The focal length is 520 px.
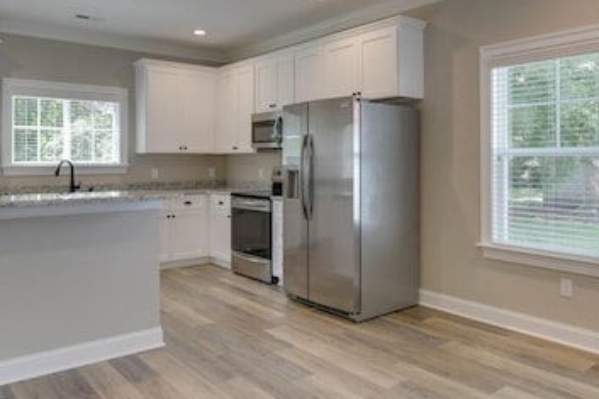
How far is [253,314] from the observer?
14.3 feet

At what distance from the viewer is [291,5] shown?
15.6 feet

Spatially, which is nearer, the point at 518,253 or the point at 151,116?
the point at 518,253

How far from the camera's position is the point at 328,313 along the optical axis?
441cm

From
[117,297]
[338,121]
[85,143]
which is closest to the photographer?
[117,297]

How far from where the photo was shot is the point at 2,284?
10.1 feet

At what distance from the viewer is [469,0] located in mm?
3995

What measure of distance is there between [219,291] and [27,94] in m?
2.92

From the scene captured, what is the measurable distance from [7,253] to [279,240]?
8.75 ft

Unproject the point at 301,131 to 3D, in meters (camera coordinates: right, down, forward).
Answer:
(0.01, -0.61, 4.55)

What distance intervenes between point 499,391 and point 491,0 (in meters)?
2.75

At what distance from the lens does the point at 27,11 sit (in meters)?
4.86

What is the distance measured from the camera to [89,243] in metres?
3.36

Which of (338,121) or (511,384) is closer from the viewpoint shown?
(511,384)

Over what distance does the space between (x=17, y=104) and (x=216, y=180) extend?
2550mm

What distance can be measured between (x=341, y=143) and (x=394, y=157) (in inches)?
19.0

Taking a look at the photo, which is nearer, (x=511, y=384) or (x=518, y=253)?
(x=511, y=384)

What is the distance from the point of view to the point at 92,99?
5835 millimetres

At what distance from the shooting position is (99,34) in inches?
225

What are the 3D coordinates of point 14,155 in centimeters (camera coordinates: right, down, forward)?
(-299, -48, 540)

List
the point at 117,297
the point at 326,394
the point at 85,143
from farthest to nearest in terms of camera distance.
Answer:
the point at 85,143 → the point at 117,297 → the point at 326,394

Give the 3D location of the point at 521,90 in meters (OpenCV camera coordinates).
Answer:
(1.66, -0.82, 3.81)

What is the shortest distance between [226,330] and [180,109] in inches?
124
